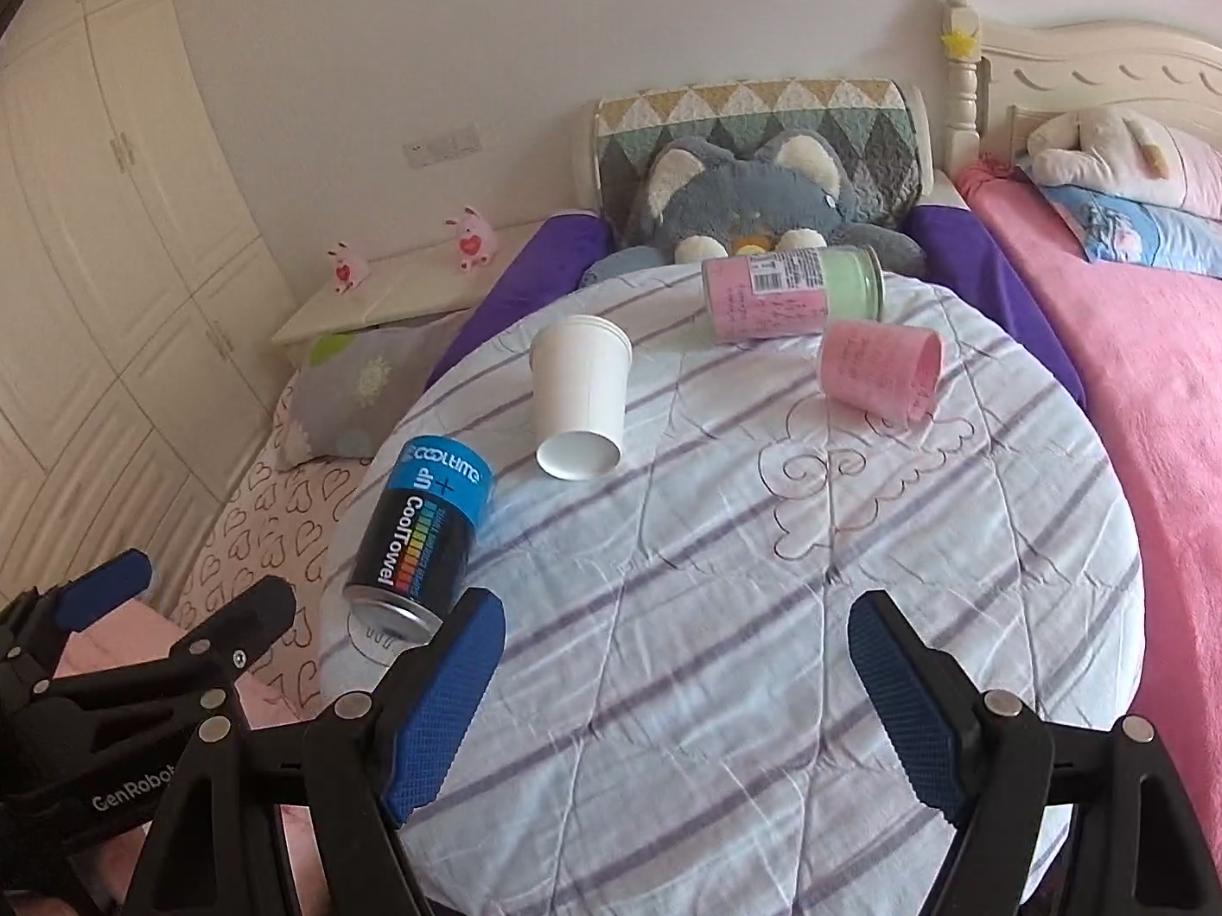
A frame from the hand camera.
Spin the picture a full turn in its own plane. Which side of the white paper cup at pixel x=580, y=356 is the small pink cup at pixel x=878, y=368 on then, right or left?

right

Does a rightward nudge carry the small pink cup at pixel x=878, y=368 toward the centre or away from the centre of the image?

away from the centre

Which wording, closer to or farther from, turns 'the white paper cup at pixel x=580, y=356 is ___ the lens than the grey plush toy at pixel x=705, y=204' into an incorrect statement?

farther from

